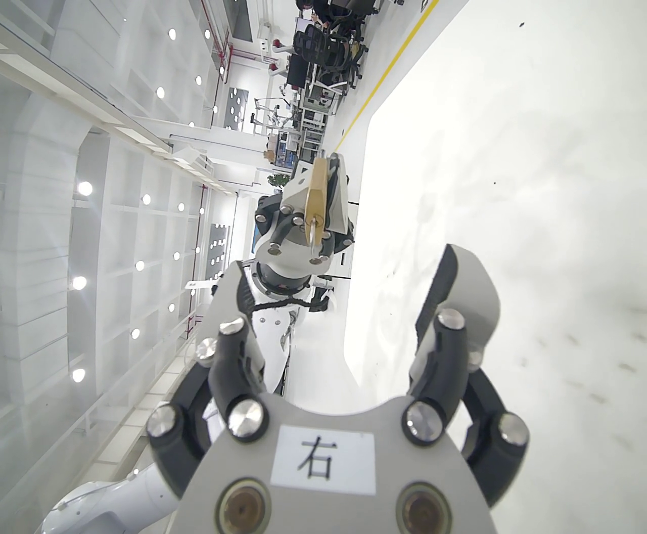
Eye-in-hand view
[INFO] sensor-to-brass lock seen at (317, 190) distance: 0.15 m
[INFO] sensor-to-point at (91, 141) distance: 3.31 m
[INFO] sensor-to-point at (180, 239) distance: 5.84 m
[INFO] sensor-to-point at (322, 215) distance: 0.16 m
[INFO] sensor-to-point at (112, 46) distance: 3.21 m
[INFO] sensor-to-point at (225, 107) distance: 6.41 m
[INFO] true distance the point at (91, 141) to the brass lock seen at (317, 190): 5.03 m
